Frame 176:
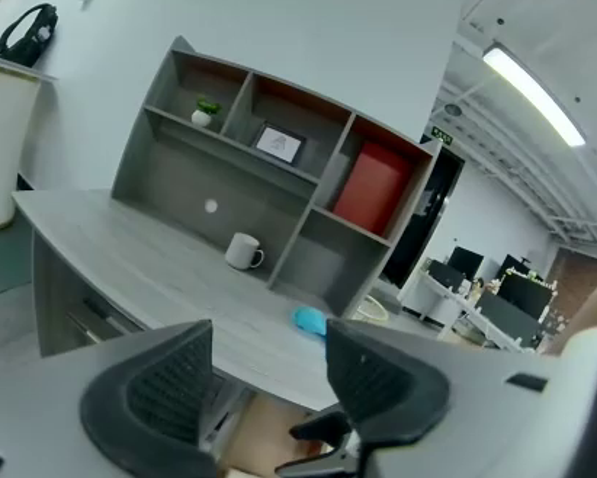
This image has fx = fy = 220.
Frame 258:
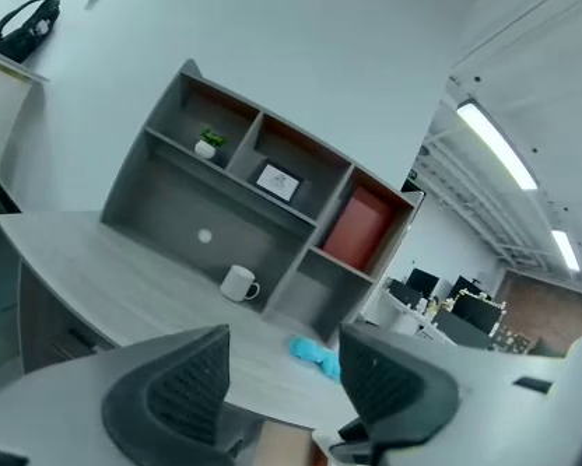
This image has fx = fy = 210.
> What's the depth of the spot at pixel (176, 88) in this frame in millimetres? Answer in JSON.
{"value_mm": 551}
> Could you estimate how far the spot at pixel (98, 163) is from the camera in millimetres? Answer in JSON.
{"value_mm": 650}
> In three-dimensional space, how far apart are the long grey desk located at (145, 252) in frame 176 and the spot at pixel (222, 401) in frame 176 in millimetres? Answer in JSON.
{"value_mm": 459}
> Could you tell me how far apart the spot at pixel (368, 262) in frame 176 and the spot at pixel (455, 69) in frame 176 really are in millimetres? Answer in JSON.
{"value_mm": 2497}
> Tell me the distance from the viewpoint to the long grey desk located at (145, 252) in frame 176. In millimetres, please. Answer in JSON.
{"value_mm": 469}
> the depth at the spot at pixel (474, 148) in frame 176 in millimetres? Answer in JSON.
{"value_mm": 2786}
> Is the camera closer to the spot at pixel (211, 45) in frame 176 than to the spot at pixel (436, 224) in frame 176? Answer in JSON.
{"value": true}
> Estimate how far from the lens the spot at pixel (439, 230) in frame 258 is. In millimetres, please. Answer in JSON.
{"value_mm": 3606}
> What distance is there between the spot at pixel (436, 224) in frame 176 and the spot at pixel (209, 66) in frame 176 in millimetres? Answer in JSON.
{"value_mm": 3798}
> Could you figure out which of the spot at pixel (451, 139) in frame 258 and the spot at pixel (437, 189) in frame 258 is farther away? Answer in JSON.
{"value": "spot at pixel (437, 189) in frame 258"}
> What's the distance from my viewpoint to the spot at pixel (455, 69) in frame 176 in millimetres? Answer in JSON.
{"value_mm": 1643}
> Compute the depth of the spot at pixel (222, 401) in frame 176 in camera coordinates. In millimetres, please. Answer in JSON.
{"value_mm": 521}
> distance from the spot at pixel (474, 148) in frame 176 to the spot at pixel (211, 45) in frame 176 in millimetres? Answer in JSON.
{"value_mm": 3836}
